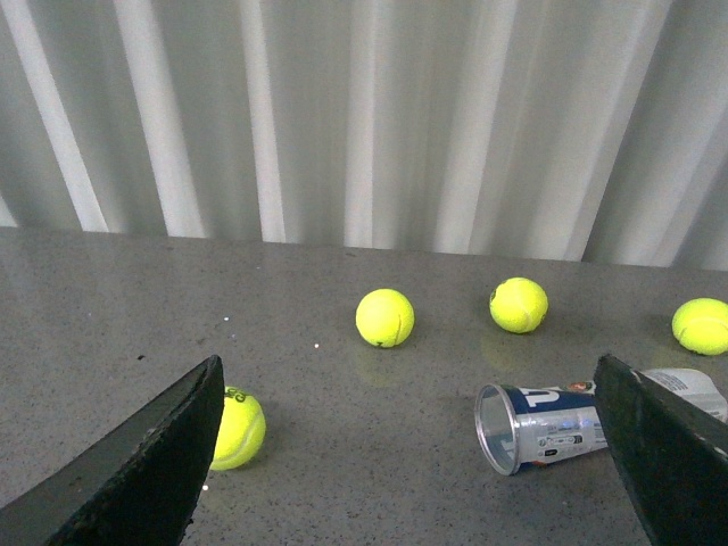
left or right for the tennis can at (551, 420)

right

How much does the wrist need to advance for the fingertips to be even with the tennis can at (551, 420) in metres?

0.183

Up or down from the gripper's aim in the wrist cam: how far to the tennis can at (551, 420) in metres?

down 0.213

